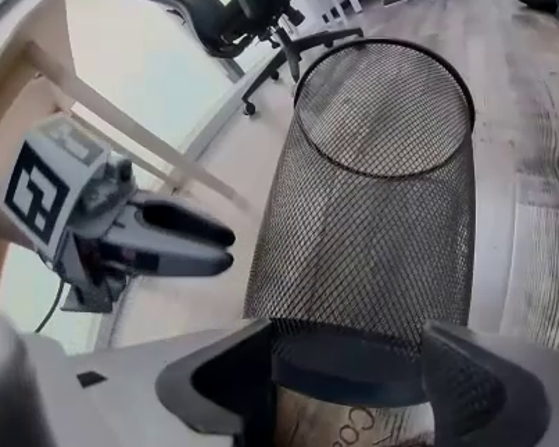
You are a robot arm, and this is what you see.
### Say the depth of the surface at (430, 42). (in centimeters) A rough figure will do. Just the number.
46

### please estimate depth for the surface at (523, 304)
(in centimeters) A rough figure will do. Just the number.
12

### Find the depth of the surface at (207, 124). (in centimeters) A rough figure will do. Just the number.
127

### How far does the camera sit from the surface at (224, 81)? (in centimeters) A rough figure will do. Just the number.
159

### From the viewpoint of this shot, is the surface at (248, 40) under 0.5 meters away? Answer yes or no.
No

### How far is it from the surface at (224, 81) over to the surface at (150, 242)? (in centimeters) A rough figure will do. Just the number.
188

